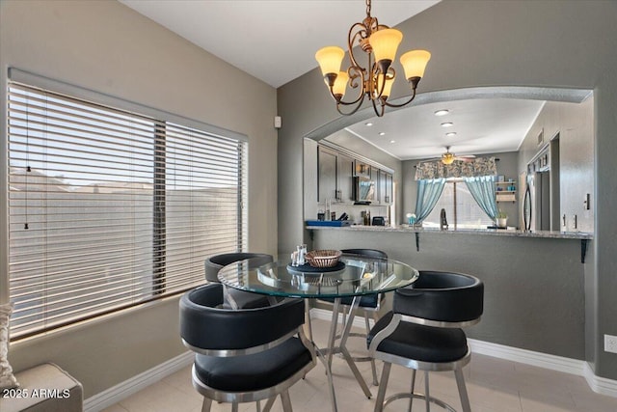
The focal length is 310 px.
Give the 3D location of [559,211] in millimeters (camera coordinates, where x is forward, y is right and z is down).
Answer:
(3463, 2804, 65)

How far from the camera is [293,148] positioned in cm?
362

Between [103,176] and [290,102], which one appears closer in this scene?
[103,176]

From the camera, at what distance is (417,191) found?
8438 millimetres

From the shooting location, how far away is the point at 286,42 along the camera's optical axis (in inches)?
115

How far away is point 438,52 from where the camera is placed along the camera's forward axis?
2.79 metres

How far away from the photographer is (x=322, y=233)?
3648 millimetres

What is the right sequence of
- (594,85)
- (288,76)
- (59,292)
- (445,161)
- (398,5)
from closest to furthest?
(59,292) < (594,85) < (398,5) < (288,76) < (445,161)

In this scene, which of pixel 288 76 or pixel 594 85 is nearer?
pixel 594 85

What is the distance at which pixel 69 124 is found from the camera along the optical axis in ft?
6.34

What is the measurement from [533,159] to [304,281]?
4951mm

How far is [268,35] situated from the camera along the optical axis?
279cm

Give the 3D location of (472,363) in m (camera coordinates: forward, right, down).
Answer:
(2.64, 1.40, 1.34)

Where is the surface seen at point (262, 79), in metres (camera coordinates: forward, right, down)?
(3.48, -0.51, -1.42)

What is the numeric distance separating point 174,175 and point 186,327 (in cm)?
159

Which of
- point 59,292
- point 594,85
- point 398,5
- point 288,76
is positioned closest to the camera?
point 59,292

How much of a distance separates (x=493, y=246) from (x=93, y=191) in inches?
124

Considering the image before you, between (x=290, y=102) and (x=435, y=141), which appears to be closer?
(x=290, y=102)

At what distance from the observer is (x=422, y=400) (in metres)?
2.14

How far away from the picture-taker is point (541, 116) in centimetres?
434

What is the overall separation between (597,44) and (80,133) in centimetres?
362

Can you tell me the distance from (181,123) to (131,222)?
0.90 metres

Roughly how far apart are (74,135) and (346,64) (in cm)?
256
